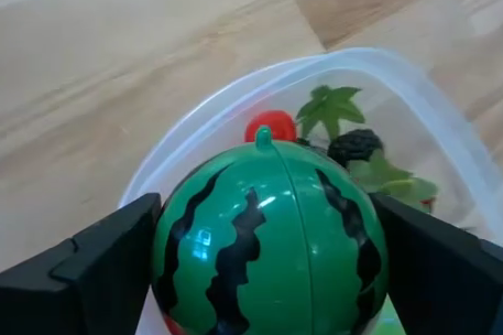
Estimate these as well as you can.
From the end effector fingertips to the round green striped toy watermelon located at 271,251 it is 0.037 m.
